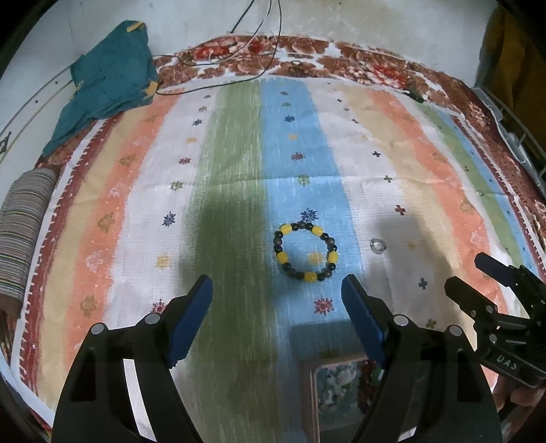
**Camera distance of the jewelry box at [338, 392], in cm? Just the number.**
15.6

**Pick the nearer of the spot at [285, 235] and the spot at [352, 127].**
spot at [285, 235]

**Need depth of the striped cloth at [239, 170] from the camera. Report lengths in cm. Just the number.**
30.5

